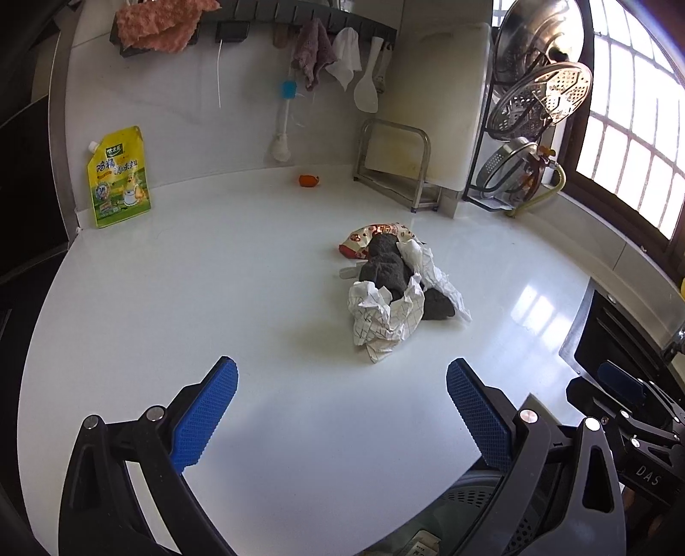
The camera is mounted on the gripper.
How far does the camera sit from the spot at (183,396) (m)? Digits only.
0.074
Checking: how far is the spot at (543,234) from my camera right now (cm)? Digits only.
58.2
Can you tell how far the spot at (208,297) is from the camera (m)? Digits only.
0.244
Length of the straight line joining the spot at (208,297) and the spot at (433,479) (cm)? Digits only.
25.6
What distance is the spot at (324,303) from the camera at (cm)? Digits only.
26.2
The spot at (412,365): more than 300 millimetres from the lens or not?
No.
